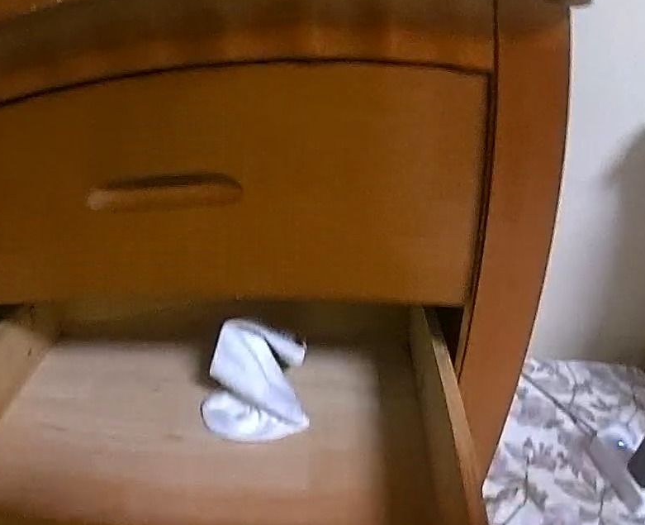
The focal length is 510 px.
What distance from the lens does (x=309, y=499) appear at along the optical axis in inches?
11.97

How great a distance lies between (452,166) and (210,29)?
0.513 feet

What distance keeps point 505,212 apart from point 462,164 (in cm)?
3.8

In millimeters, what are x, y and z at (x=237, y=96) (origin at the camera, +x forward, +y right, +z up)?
(279, -44, 97)

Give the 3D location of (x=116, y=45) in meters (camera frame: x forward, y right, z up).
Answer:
(0.261, -0.110, 0.133)

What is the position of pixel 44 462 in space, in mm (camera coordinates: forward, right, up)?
(316, -207, -144)

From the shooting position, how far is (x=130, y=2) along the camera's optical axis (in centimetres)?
24.9

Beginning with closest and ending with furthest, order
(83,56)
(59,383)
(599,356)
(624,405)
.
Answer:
(83,56) < (59,383) < (624,405) < (599,356)

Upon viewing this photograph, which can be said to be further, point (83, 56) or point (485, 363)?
point (485, 363)

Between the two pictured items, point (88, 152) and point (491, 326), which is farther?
point (491, 326)

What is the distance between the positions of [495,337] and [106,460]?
0.956 ft

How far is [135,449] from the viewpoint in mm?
338

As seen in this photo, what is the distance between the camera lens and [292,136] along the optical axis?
0.289m

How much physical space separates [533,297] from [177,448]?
0.273 metres

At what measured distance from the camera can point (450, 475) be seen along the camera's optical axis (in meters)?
0.271

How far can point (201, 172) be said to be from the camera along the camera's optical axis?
29.8 cm

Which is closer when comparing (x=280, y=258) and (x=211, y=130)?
(x=211, y=130)

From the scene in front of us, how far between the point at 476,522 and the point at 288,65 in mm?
256

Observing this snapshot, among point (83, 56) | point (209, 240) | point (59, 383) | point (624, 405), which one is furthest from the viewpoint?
point (624, 405)

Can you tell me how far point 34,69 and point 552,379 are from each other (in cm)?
73.8

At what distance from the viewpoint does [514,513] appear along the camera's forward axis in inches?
19.02

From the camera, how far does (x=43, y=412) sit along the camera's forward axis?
367 millimetres

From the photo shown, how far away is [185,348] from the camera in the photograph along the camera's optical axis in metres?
0.454
